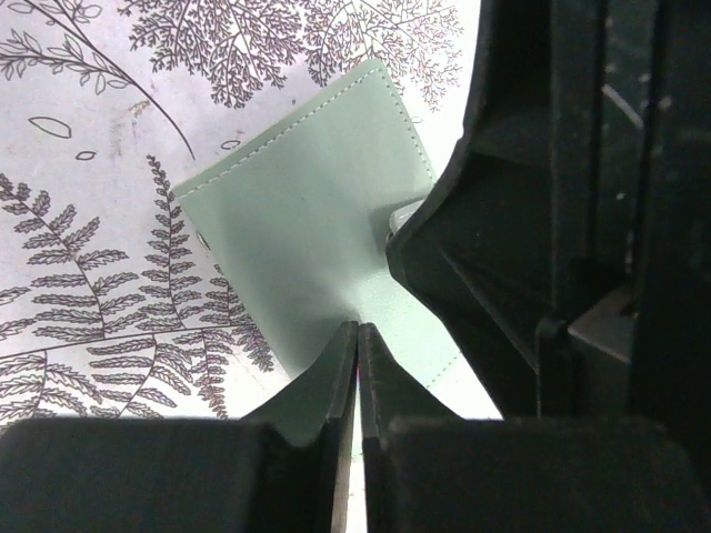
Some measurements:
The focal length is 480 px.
**Question:** What depth would a depth sensor at the camera report for the spot at (328, 330)?
**Answer:** 0.15 m

**Question:** What depth would a depth sensor at the camera report for the spot at (561, 388)?
**Answer:** 0.06 m

**Question:** What depth would a depth sensor at the camera report for the spot at (528, 393)?
**Answer:** 0.10 m

**Question:** What depth would a depth sensor at the camera report for the spot at (296, 104)?
**Answer:** 0.15 m

**Question:** What depth would a depth sensor at the camera report for the spot at (19, 193)?
**Answer:** 0.11 m

**Question:** What depth would a depth sensor at the camera report for the spot at (150, 304)?
**Answer:** 0.13 m

